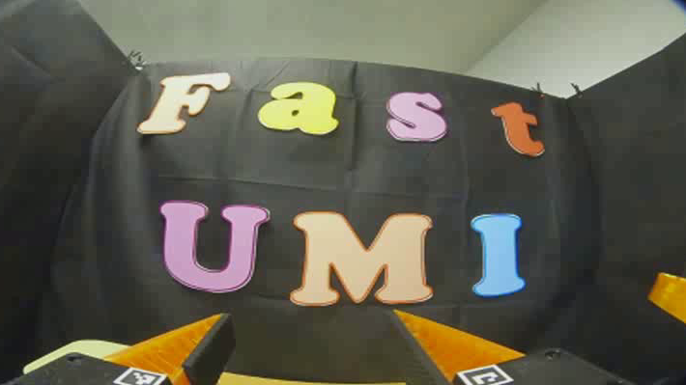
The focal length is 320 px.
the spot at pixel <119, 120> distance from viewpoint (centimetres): 81.5
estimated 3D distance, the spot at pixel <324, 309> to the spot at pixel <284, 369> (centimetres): 23.0
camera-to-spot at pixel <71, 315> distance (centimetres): 60.3
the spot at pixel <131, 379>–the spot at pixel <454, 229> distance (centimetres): 76.3
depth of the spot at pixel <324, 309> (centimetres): 67.1
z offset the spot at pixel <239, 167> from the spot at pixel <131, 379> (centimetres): 71.1
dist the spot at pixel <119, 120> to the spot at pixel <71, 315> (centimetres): 77.9
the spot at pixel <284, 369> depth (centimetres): 65.5
